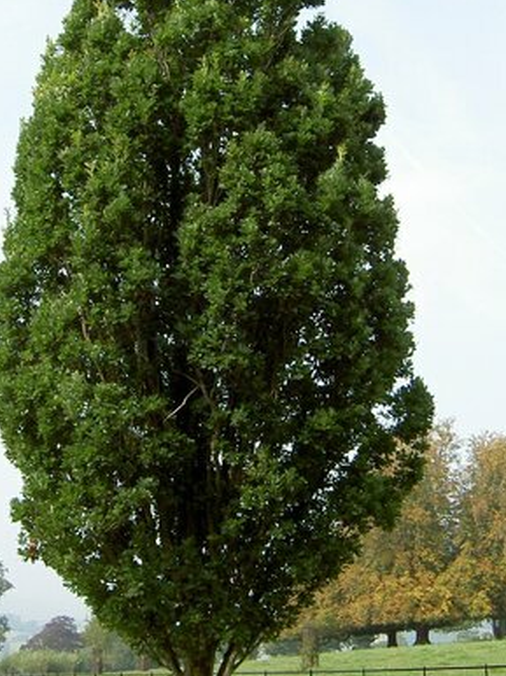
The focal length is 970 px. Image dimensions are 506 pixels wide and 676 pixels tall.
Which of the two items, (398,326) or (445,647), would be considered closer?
(398,326)

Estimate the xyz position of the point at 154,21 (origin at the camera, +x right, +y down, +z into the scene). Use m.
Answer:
(-1.95, -6.29, 19.16)

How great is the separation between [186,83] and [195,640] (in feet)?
33.6

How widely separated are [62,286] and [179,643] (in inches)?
271

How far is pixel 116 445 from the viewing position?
54.5 feet

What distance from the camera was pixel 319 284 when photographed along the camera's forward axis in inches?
666

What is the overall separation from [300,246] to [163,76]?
4.23 metres

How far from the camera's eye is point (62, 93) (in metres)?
18.5

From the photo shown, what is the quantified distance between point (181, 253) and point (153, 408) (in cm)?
287

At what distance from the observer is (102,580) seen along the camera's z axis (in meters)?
17.2

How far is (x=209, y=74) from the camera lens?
17.5 m

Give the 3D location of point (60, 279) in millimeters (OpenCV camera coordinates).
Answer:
(-3660, -1121, 18467)

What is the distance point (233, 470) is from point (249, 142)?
5883 millimetres

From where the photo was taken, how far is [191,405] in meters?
18.0

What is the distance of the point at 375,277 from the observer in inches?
755

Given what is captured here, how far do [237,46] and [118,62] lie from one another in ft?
7.42

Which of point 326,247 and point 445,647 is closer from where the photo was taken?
point 326,247

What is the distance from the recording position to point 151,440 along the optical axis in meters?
16.6

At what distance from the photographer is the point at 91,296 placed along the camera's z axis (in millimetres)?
17238

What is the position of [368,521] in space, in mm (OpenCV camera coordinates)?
(2206, 3484, 18646)

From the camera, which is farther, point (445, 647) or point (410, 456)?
point (445, 647)
